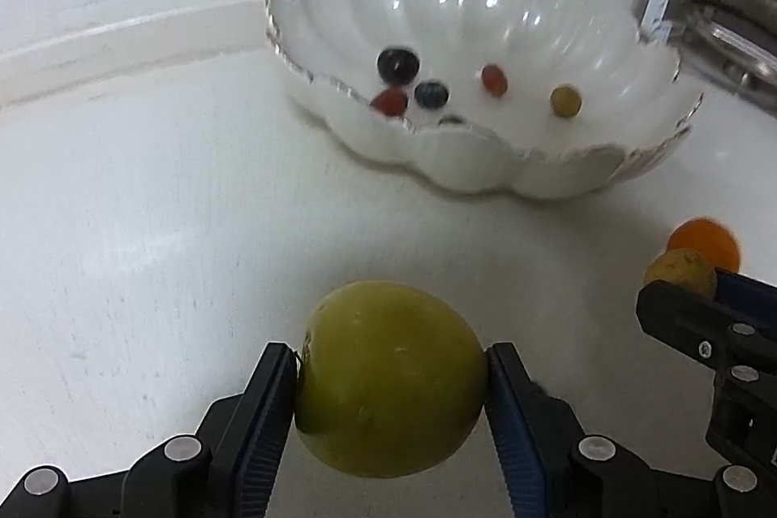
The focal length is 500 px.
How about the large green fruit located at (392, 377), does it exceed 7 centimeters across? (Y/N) N
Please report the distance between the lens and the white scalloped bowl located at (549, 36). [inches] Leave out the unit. 15
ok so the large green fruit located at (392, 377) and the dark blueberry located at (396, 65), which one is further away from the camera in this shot dark blueberry
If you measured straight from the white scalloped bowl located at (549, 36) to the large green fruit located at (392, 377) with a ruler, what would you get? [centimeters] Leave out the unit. 36
